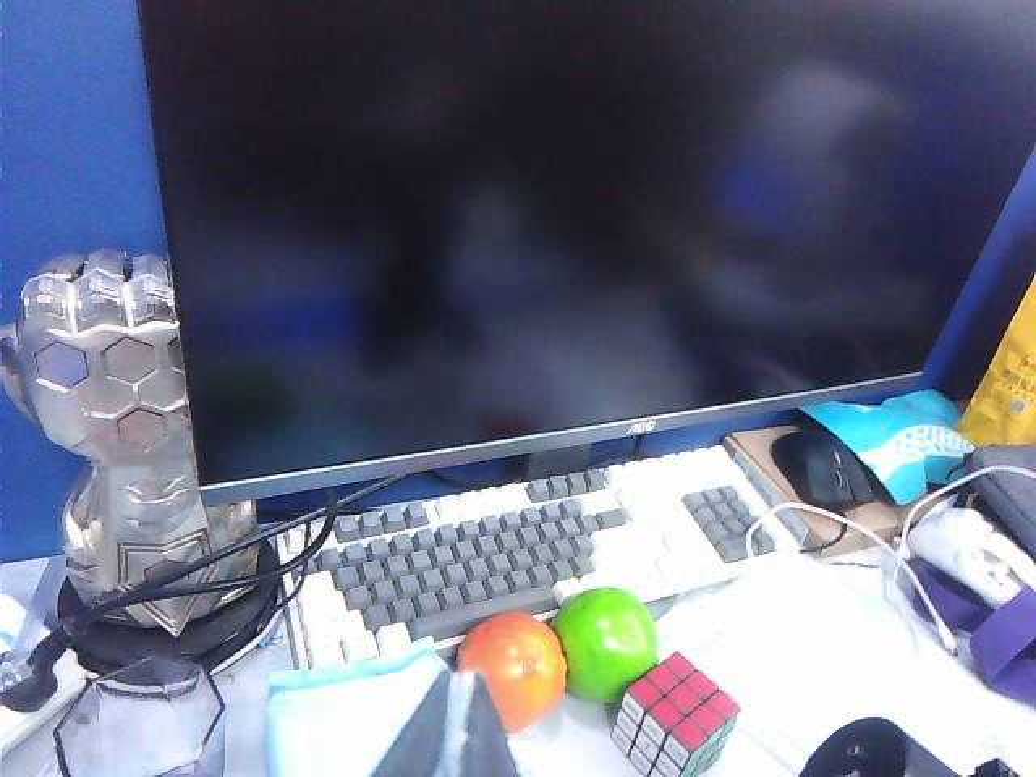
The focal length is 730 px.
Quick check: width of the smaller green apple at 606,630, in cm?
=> 6.6
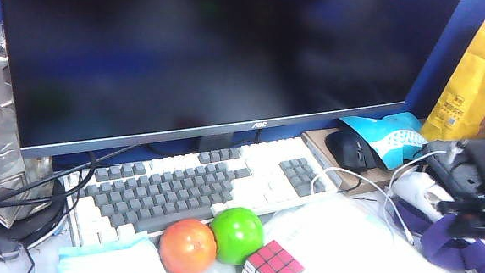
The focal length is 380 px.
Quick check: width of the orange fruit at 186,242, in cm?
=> 7.2
